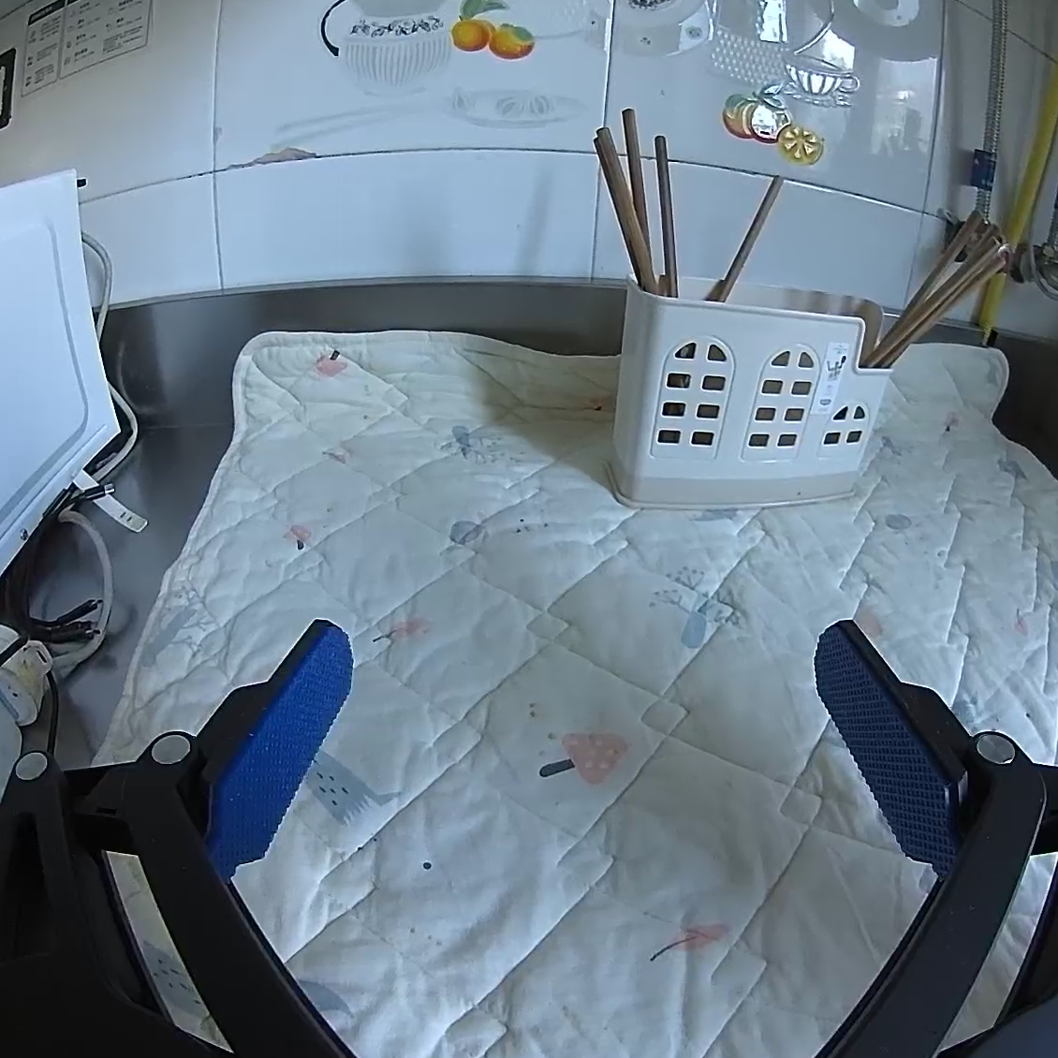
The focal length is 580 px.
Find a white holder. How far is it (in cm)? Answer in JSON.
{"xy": [746, 400], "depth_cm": 35.2}
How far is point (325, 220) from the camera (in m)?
0.413
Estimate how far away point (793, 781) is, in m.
0.211
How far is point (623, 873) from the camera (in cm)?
17.5
